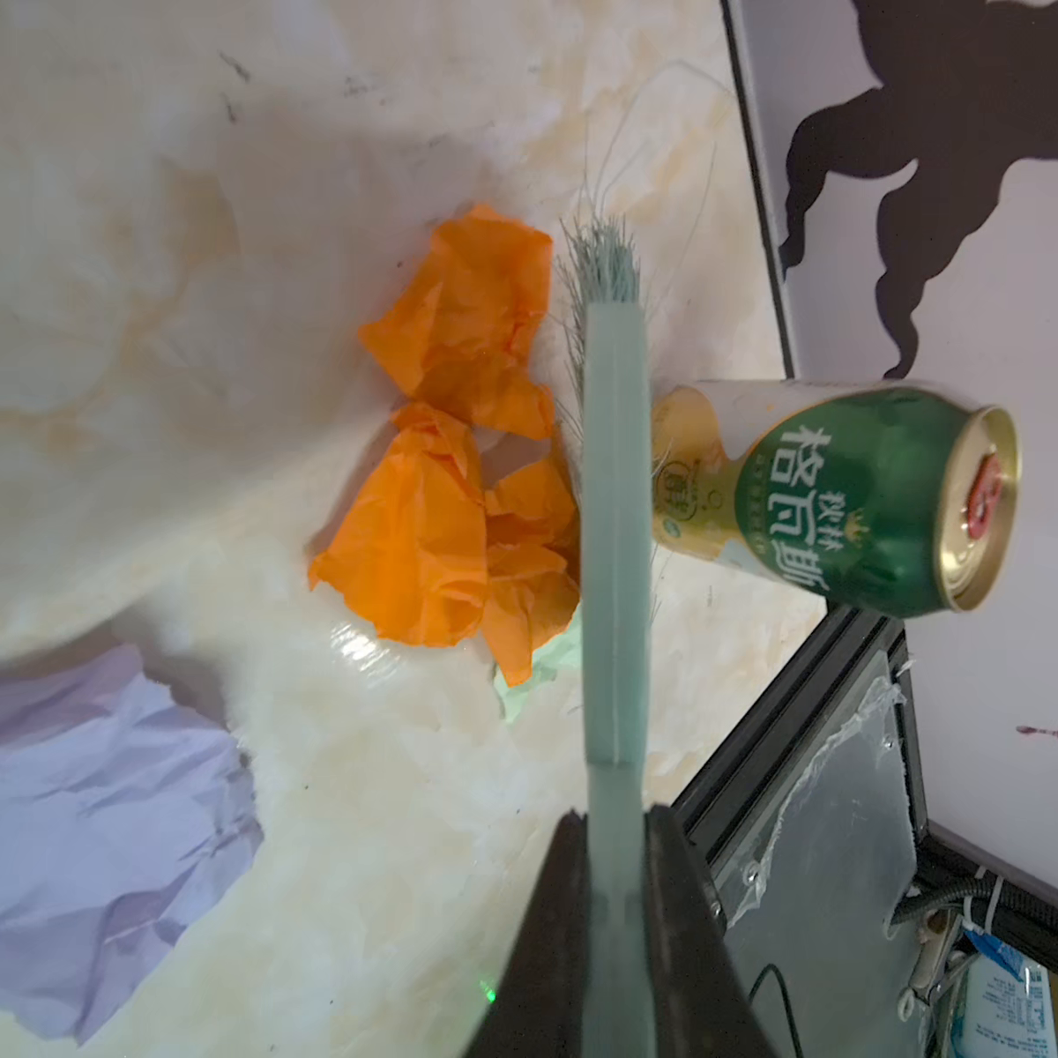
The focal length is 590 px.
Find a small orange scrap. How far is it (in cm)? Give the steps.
Position in the image: (443, 560)
Edges: (431, 645), (520, 223)
Apparent size = √((520 - 431)² + (645 - 223)²) = 431 px
Physical size ≈ 11.8 cm
Distance = focal length × physical size / apparent size = 590 × 11.8 / 431 = 16.2 cm
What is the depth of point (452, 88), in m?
0.168
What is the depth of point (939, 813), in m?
0.488
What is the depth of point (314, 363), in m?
0.155
